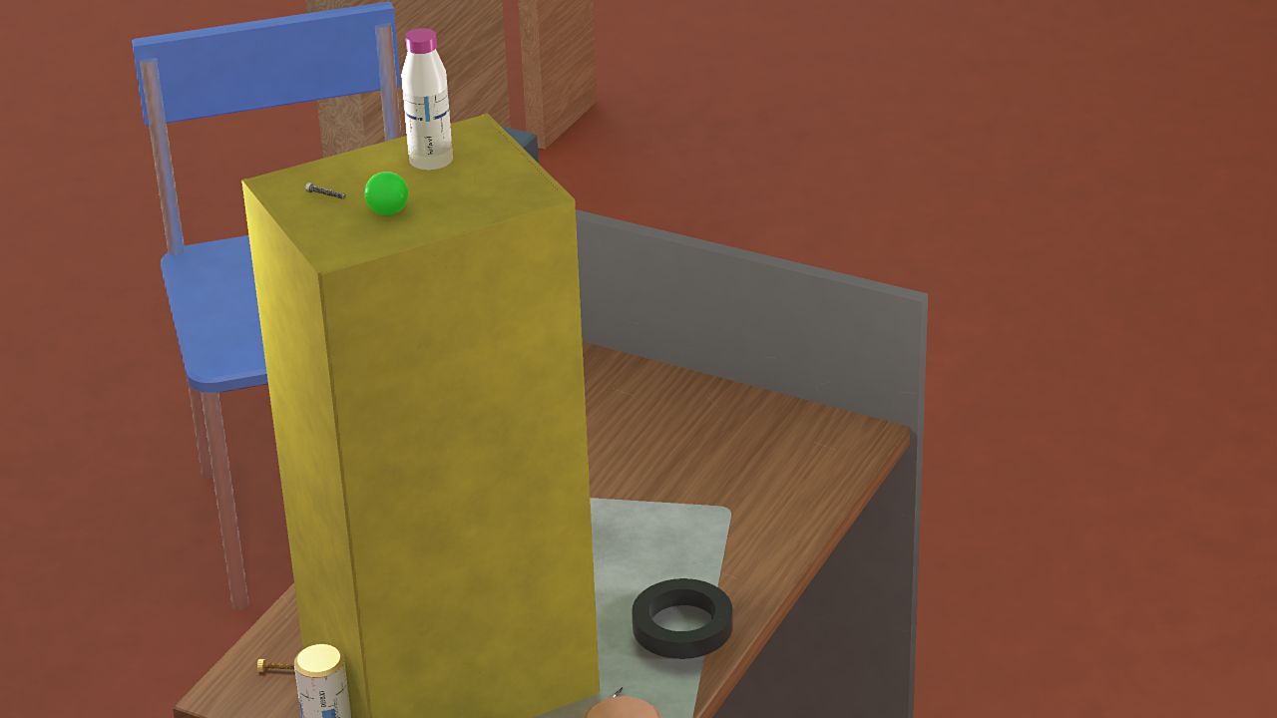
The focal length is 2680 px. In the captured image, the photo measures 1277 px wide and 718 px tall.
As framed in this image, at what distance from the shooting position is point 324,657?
9.324 ft

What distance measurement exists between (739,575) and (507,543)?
0.43m

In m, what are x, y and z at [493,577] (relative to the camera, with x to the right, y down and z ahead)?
(-0.153, 0.231, 2.825)

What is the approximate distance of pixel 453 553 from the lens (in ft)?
9.13

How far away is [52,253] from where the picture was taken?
5.36m

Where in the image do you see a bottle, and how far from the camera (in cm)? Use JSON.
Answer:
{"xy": [426, 102], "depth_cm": 265.0}

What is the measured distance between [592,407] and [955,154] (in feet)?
7.56

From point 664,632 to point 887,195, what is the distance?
2.55m

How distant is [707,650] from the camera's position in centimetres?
303.1

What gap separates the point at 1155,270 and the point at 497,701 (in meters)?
2.60

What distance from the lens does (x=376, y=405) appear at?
264.0 centimetres

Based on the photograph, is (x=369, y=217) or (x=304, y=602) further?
(x=304, y=602)

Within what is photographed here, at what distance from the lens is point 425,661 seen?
2838 millimetres

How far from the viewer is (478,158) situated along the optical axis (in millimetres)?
2709

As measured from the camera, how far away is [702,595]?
10.133ft

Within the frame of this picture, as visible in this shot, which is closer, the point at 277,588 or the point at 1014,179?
the point at 277,588

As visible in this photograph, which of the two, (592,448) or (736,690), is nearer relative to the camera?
(592,448)

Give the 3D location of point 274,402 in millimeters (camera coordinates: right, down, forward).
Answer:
(-383, 46, 2823)
